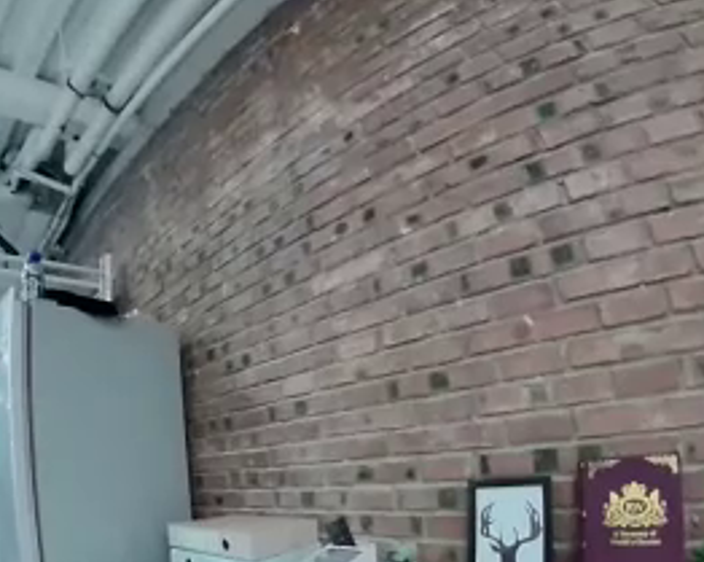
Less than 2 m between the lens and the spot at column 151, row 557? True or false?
True
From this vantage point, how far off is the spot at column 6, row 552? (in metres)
Looks like 0.658 m.
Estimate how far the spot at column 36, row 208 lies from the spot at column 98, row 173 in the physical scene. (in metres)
About 0.431 m.
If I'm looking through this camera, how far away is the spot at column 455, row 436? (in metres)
0.791 m.
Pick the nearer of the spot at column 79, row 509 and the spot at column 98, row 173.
The spot at column 79, row 509 is nearer the lens.
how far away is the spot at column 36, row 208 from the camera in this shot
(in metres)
About 2.079 m.
